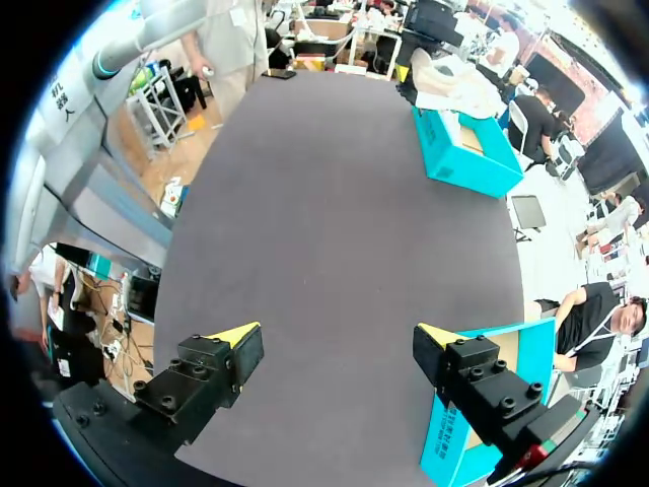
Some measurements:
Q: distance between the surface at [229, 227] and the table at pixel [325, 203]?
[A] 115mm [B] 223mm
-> [B]
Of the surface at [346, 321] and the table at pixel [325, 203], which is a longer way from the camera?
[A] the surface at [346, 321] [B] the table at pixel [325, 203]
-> [B]
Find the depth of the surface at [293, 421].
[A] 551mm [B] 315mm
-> [B]
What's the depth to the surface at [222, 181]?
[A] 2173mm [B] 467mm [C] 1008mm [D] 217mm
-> [B]
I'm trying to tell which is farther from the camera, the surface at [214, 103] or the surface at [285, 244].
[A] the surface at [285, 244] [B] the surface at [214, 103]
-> [B]
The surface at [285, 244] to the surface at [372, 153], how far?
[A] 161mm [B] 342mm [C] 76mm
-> [B]
